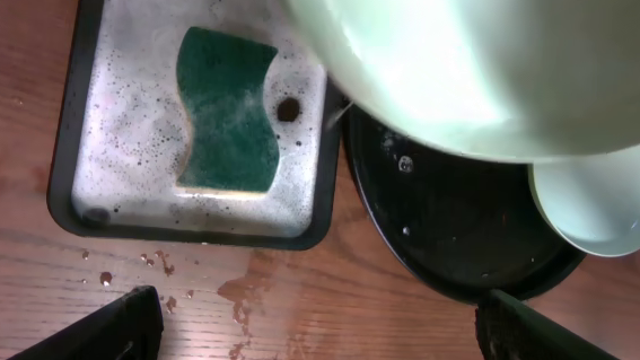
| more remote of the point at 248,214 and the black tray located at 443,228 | black tray located at 443,228 |
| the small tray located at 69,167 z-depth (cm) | 25 |
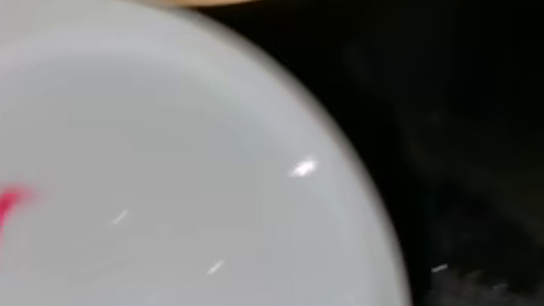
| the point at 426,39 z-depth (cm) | 17 |
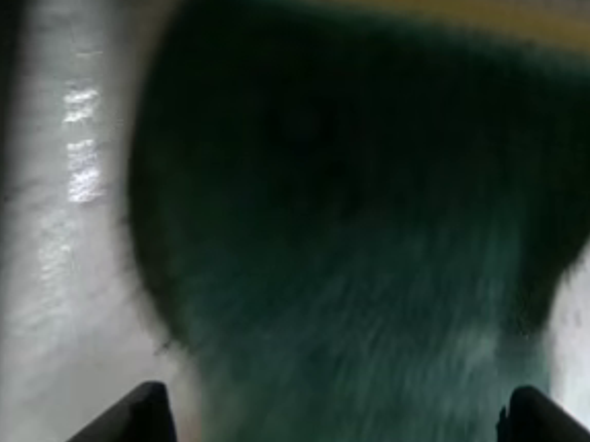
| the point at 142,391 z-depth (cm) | 9 |
